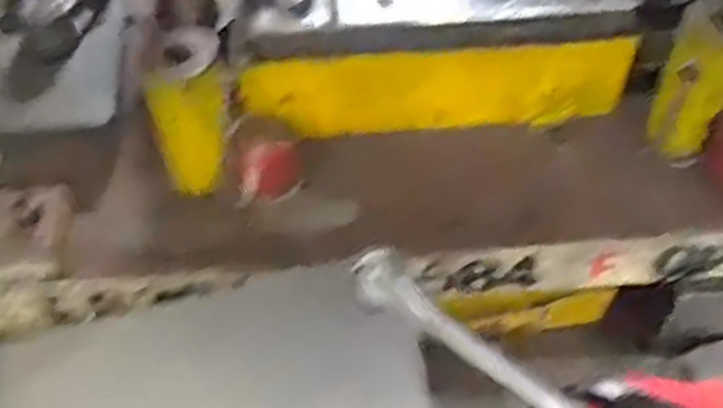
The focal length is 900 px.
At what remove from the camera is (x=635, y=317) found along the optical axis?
684 millimetres

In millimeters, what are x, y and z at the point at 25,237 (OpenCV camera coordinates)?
(-185, 19, 500)

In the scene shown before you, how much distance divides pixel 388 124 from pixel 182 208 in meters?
0.140

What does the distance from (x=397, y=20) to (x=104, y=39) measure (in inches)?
8.11

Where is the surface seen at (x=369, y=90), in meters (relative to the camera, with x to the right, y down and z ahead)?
(0.005, -0.070, 0.560)

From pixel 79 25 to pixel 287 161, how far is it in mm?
183

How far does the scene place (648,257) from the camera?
0.548 meters

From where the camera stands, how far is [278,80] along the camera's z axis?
544 millimetres

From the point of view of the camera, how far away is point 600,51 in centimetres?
54.0

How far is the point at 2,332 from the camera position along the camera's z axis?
0.528 m

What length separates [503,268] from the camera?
21.15 inches

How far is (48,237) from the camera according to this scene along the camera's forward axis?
1.645 ft

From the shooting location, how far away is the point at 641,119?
56.9cm

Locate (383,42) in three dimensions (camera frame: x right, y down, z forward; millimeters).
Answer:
(13, -94, 531)

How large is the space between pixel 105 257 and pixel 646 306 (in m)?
0.395

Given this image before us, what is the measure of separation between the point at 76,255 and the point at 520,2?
304mm

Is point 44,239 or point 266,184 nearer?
point 44,239

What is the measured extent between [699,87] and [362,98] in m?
0.200

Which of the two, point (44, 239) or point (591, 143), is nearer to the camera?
point (44, 239)

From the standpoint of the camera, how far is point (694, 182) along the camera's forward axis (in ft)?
1.845
